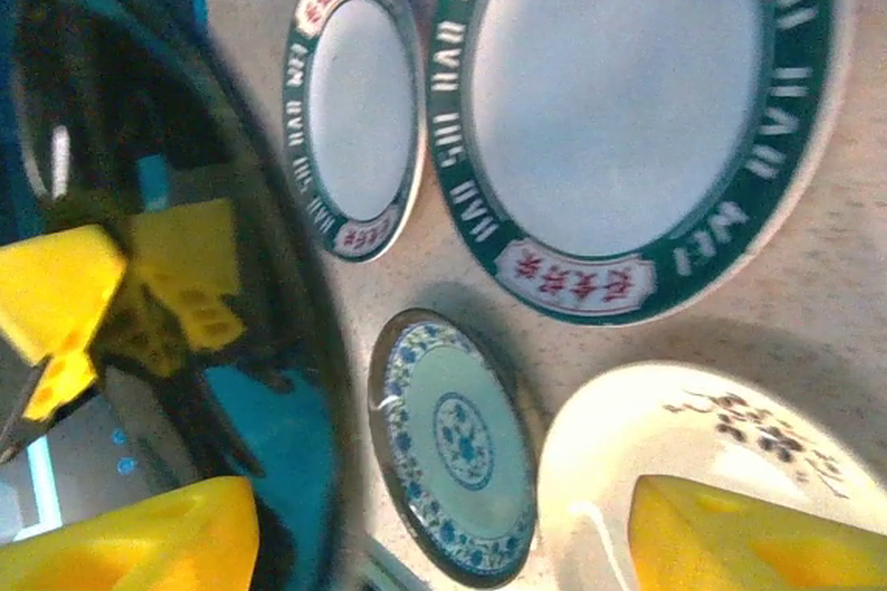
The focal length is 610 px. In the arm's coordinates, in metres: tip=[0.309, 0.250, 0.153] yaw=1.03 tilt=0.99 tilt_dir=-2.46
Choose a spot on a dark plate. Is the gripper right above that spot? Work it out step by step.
Dark plate: at (168, 292)
Going straight down, the gripper lands at: (848, 351)
Offset right in the image ≈ -0.095 m
Offset up in the image ≈ 0.022 m
Image right, in the arm's axes = (cos(yaw), sin(yaw)) = (cos(1.03), sin(1.03)) = (0.515, 0.857)
Image up, in the arm's axes = (-sin(yaw), cos(yaw)) = (-0.857, 0.515)
Move = offset right × image right + offset up × image up = -0.095 × (0.515, 0.857) + 0.022 × (-0.857, 0.515) = (-0.068, -0.070) m
Goal = tip + move = (0.309, 0.250) + (-0.068, -0.070) = (0.241, 0.180) m
Length of the move = √((-0.068)² + (-0.070)²) = 0.098 m
Lined up (within 0.02 m)? 0.098 ≥ 0.02, so no
